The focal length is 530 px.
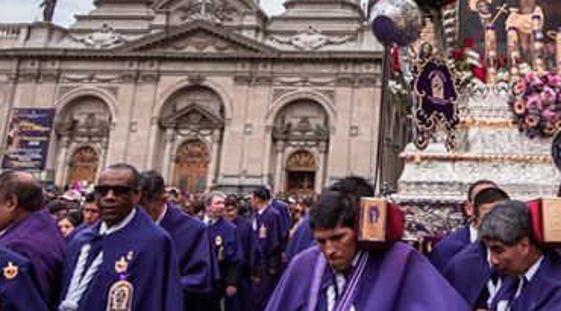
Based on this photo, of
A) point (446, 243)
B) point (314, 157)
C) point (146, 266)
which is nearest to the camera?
point (146, 266)

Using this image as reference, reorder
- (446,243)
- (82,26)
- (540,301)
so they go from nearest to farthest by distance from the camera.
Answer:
(540,301)
(446,243)
(82,26)

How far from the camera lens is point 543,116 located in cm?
674

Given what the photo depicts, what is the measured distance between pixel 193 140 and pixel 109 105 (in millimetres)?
5814

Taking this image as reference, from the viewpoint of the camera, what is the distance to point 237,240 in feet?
26.6

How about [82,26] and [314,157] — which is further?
[82,26]

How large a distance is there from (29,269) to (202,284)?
206cm

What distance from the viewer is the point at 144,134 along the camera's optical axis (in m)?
36.2

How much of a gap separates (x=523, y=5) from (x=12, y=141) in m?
36.1

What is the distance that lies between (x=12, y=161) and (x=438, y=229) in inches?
1448

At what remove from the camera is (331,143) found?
107ft

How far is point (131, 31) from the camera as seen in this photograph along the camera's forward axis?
41.3 metres

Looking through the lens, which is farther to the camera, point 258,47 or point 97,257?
point 258,47

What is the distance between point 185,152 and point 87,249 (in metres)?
32.3

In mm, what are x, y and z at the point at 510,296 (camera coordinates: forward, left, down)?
(2761, -1247, 780)

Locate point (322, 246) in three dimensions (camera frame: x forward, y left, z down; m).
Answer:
(2.93, -0.25, 0.48)

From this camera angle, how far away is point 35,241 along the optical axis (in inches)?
155

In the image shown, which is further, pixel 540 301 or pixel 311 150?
pixel 311 150

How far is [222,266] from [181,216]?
2.67 metres

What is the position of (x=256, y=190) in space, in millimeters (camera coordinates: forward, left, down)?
(9972, 288, 590)

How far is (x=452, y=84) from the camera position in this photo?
716 cm

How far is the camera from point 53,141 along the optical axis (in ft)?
125

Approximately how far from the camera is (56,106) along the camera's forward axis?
3845 centimetres
